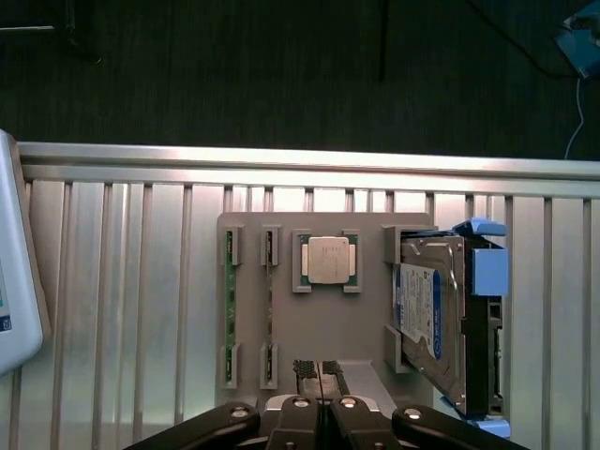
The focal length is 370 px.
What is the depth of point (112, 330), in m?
0.36
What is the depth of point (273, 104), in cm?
120.9
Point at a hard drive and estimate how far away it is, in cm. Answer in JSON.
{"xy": [451, 278], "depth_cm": 22.1}
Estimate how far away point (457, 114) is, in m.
1.22
